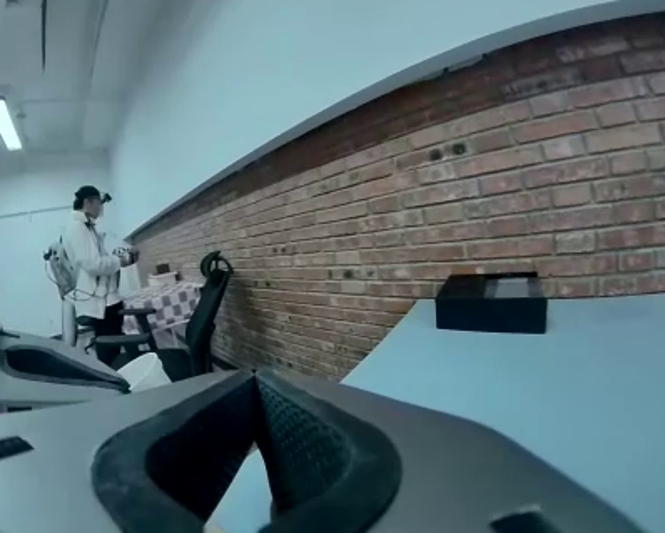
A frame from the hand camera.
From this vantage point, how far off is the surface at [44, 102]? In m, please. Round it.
The depth is 1.27 m.

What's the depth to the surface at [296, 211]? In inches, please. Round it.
43 in, roughly.

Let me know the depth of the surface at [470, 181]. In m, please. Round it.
Close to 0.70 m.

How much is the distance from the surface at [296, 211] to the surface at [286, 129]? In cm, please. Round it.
Somewhere around 36 cm.

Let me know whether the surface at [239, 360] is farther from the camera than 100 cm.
Yes.

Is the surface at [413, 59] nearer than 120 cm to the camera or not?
Yes.

